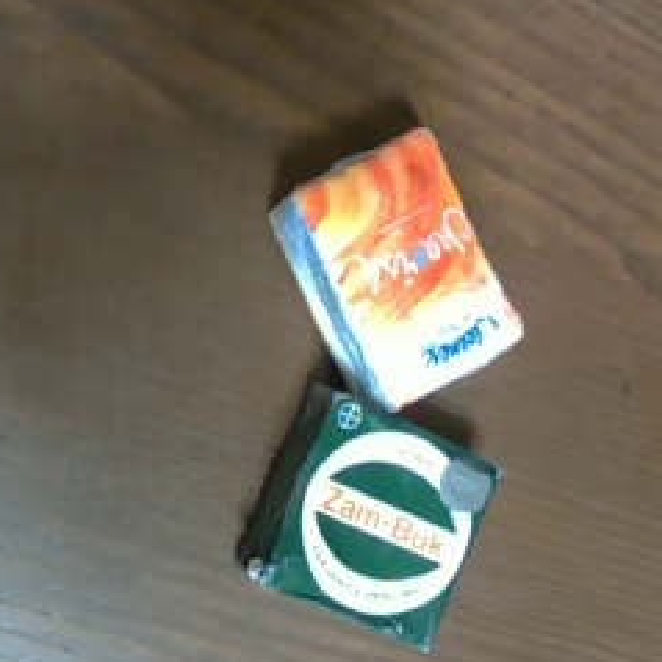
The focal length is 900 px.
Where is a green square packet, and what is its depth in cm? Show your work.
Position in the image: (372, 502)
Opposite edges: (269, 474), (466, 556)
Span in pixels = √((466 − 269)² + (556 − 474)²) = 213 px
Physical span ≈ 6.5 cm
Distance from the camera = focal length × physical span / span in pixels = 900 × 6.5 / 213 = 27.5 cm
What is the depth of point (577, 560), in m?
0.319
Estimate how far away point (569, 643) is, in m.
0.319
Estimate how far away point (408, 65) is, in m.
0.299
